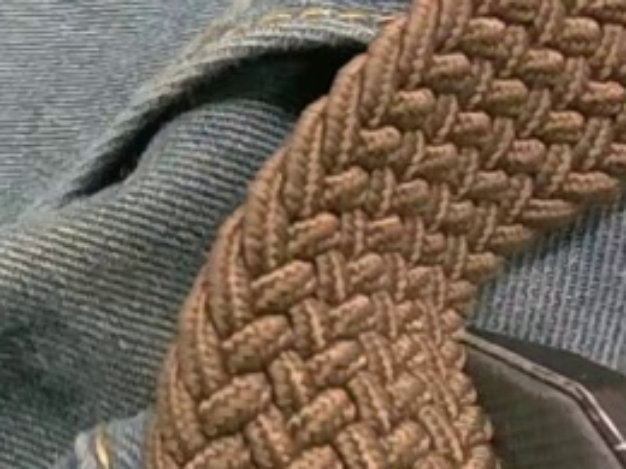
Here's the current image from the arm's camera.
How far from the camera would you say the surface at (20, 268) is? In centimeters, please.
9.4 centimeters
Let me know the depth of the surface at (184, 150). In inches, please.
3.8 inches
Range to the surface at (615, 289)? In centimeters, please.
10.2 centimeters
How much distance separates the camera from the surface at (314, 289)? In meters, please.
0.086 meters
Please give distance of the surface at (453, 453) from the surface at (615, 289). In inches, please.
1.1 inches
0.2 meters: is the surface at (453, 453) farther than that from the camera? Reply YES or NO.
NO
